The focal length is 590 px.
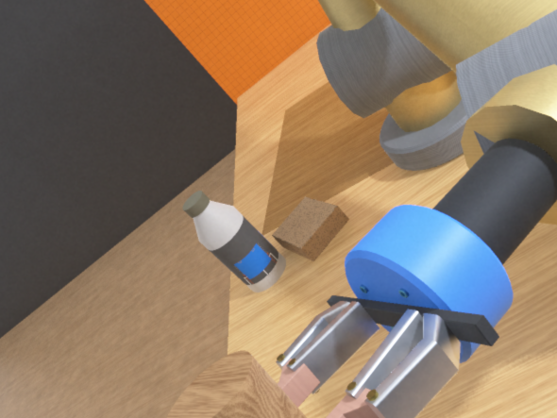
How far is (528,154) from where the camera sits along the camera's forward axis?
298 mm

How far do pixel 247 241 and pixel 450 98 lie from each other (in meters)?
0.27

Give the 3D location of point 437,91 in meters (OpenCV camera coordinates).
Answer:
(0.167, -0.123, 0.620)

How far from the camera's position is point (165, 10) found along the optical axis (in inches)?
48.99

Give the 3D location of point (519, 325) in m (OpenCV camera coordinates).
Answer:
(0.178, 0.086, 0.433)

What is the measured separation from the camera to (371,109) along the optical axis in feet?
2.10

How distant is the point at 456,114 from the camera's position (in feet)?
2.04

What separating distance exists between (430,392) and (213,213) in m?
0.46

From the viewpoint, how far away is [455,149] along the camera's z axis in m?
0.62

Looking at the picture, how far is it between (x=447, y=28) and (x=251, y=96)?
0.92 meters

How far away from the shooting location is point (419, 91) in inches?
24.31

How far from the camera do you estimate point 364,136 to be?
31.66 inches

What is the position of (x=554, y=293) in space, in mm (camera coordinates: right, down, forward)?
(203, 63, 433)

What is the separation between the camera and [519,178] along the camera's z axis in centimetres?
29.1

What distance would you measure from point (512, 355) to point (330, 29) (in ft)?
1.25

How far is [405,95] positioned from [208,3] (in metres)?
0.75

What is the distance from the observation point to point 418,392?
22.4 cm
